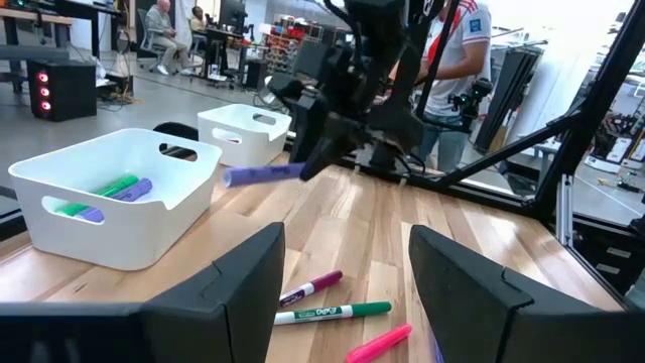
If the end effector should aim straight at the pink marker at pixel (370, 349), what in-plane move is needed? Answer in a sentence.
Answer: The sideways and vertical offset from the gripper's axis to the pink marker at pixel (370, 349) is 2.9cm to the right and 18.0cm down.
In 3D, how far are the fingertips from the purple marker at pixel (133, 192)? Reply in plain English.
Answer: Distance from the fingertips to the purple marker at pixel (133, 192): 41.0cm.
Is the green marker at pixel (355, 311) less than 10cm from the gripper's fingertips? (yes/no)
Answer: no
What is the remaining forward travel for the fingers to reach the pink marker at pixel (370, 349)? Answer in a sentence.
Answer: Counting only the direction the gripper points, the pink marker at pixel (370, 349) is ahead of the jaw tips by 12.3cm.
